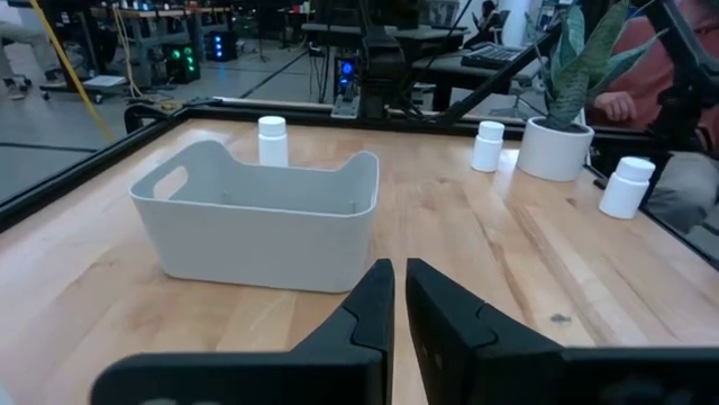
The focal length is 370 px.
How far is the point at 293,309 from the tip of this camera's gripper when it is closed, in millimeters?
204

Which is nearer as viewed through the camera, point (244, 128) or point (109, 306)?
point (109, 306)

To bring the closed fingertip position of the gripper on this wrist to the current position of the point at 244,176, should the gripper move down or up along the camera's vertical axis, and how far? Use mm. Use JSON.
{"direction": "up", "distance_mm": 52}

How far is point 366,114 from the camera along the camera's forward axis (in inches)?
28.74

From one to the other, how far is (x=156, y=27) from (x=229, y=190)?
4047 mm

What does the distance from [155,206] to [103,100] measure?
4130mm

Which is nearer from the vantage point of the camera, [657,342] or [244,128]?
[657,342]

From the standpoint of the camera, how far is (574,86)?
0.51 m

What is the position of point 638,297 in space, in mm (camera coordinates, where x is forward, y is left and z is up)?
(330, -253, -84)

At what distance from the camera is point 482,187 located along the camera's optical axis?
20.50 inches

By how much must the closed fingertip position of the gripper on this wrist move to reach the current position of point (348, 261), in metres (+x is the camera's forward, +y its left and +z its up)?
(0.183, 0.021, -0.025)

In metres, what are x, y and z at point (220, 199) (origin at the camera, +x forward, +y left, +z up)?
(0.410, 0.160, 0.007)

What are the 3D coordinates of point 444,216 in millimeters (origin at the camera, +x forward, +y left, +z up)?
(441, -99, -13)

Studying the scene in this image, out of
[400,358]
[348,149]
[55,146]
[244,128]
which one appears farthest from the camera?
[55,146]

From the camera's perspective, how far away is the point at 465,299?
0.08m

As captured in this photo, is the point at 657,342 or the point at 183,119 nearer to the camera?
the point at 657,342

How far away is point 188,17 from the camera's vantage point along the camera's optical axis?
144.67 inches

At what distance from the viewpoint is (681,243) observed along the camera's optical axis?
0.42m

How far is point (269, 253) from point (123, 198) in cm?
26.2

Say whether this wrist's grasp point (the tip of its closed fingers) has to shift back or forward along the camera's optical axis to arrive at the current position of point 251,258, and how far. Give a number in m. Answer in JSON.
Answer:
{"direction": "forward", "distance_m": 0.182}

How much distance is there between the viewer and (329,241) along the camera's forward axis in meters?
0.28

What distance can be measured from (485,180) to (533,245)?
16.9 centimetres

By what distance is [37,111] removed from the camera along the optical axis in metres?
3.23

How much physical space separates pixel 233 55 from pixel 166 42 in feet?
2.23

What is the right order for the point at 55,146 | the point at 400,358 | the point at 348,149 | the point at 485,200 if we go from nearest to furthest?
the point at 400,358 < the point at 485,200 < the point at 348,149 < the point at 55,146

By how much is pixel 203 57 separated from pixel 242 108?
3763 millimetres

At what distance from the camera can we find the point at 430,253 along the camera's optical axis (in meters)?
0.37
